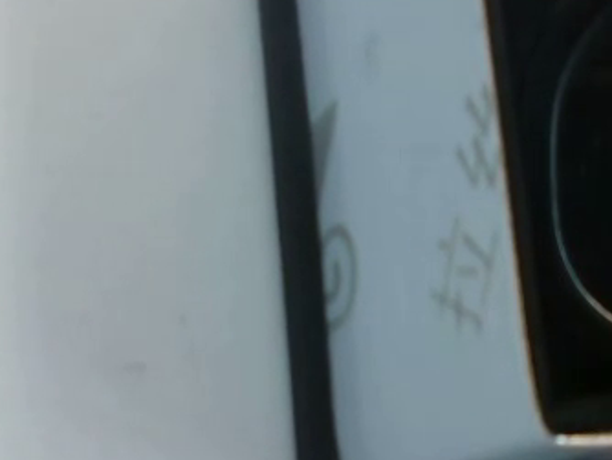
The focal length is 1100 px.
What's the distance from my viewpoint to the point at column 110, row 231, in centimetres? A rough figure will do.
11
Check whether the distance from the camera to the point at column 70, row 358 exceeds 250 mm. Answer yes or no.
no
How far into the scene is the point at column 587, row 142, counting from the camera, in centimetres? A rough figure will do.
11
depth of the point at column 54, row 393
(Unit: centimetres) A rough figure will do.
10
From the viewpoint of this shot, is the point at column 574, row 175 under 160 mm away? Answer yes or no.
yes
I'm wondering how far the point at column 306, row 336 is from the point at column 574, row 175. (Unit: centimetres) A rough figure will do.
3
